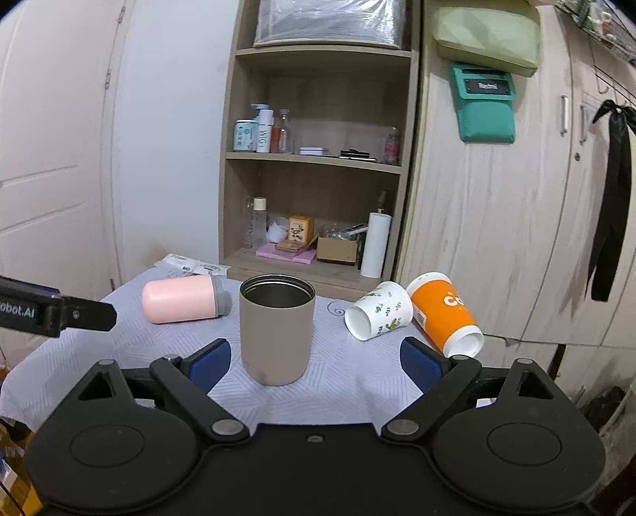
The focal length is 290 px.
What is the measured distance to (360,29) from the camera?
522mm

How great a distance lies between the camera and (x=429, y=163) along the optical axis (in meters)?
0.572

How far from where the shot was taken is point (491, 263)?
61.2 centimetres

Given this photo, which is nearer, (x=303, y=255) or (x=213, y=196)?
(x=303, y=255)

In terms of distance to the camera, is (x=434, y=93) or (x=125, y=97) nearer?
(x=434, y=93)

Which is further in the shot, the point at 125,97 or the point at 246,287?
the point at 125,97

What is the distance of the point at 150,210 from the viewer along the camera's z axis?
1268 mm

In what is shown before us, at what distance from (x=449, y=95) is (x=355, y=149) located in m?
0.436

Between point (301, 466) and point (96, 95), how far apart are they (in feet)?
5.270

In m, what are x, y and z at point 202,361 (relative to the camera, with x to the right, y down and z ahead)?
(-0.044, 0.034, 0.108)

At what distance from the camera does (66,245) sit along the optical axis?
1009 millimetres

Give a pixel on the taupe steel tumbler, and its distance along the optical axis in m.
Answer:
[277, 328], 0.270 m

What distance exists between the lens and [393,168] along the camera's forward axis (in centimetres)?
65.8

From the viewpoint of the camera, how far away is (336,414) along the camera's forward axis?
0.910 feet

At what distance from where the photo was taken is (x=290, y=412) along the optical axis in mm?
272

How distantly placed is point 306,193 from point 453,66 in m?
0.657

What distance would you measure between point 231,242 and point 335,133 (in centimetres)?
49.6

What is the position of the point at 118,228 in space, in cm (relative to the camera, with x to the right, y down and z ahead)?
(-104.3, -25.1, 131.5)
